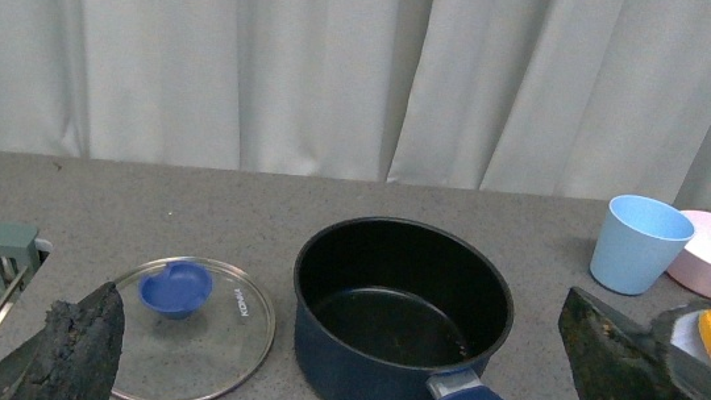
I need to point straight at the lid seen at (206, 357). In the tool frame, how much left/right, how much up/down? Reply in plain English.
Shift 8.1 cm to the left and 26.8 cm down.

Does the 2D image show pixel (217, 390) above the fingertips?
No.

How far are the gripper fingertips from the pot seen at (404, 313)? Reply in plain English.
42.0 cm in a straight line.

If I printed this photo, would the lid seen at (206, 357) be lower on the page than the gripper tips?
Yes.

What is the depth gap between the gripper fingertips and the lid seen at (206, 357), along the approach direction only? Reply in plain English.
24.5 cm forward.

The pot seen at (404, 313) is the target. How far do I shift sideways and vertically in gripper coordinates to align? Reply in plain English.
In the gripper's own frame, pointing the fingers straight at the pot seen at (404, 313) calls for a shift of 10.1 cm to the right and 27.2 cm down.

